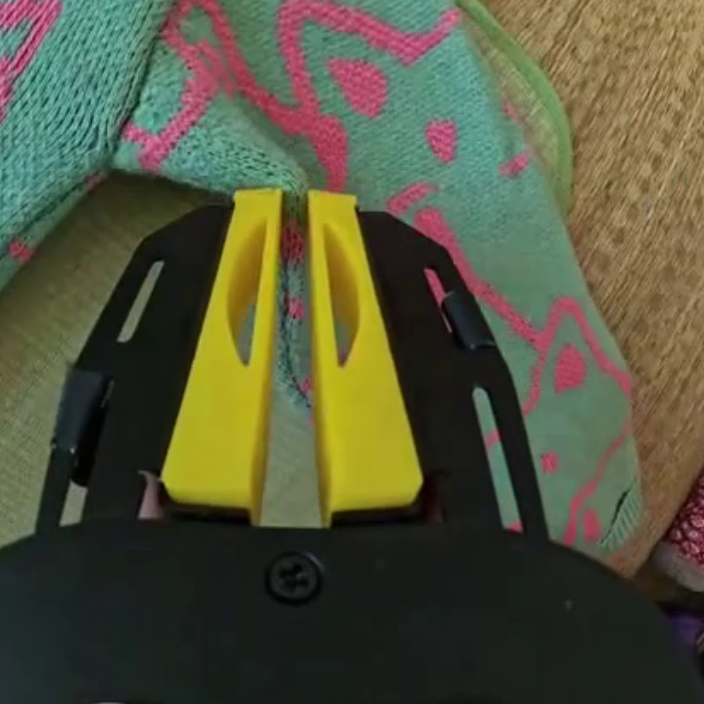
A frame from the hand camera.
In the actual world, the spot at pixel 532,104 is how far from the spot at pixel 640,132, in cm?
10.4 cm
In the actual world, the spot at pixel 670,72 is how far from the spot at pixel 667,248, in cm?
12.9 cm
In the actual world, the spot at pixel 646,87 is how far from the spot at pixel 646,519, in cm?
37.1 cm
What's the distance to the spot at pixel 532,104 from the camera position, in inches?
9.2 in
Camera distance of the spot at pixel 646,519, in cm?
40.5 cm
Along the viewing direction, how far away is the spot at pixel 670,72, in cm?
26.6 cm
